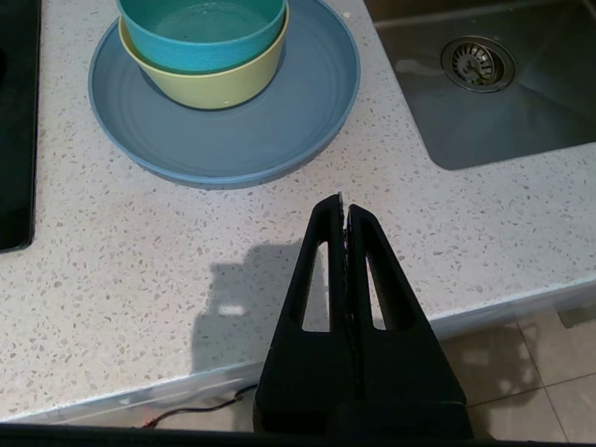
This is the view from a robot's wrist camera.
Find the depth of the plate at (226, 146). Measure in millimeters. A rough figure will do.
Answer:
284
Can you tell if point (313, 27) is closer to the camera than point (144, 251)?
Answer:
No.
Can you tell how far point (2, 363) is from the camera? Measure in millimeters. A rough figure will do.
Answer:
232
Could you estimate how far point (288, 250) is from the camera? Measure in millimeters. A rough figure will do.
Answer:
263
For this image, is point (133, 85) less than 200 millimetres away from the camera?
Answer:
No.
So how far away from us is point (178, 202) in this picture? Measure in millimeters. A rough figure will do.
Answer:
276
What's the range from the camera to point (100, 136)? Measure in millimeters. A rough figure will do.
Answer:
299
